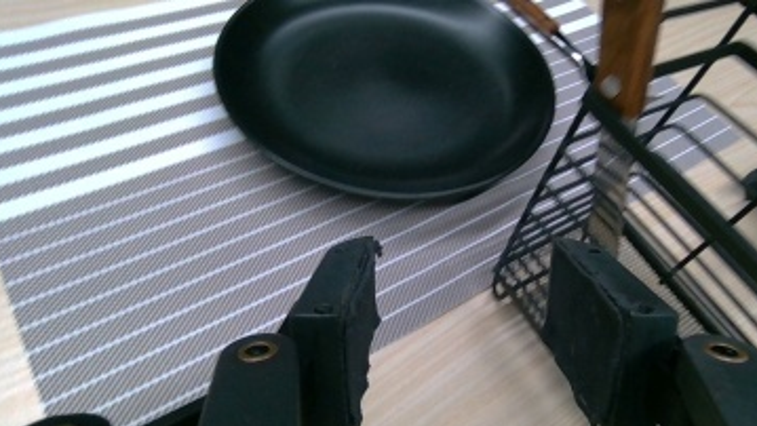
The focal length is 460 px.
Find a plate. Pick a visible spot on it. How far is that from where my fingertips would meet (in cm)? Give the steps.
Where the fingertips would meet: pixel (465, 283), depth ≈ 11.4 cm
Plate: pixel (386, 89), depth ≈ 30.1 cm
Forward = object depth − fingertip depth = 30.1 − 11.4 = 18.7 cm
Right of the fingertips ≈ -3.5 cm
Down from the fingertips ≈ -11.5 cm
Distance = √(forward² + right² + down²) = √(18.7² + (-3.5)² + (-11.5)²) = 22.2 cm
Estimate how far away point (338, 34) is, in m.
0.316
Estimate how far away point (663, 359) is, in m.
0.074
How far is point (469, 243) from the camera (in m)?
0.257
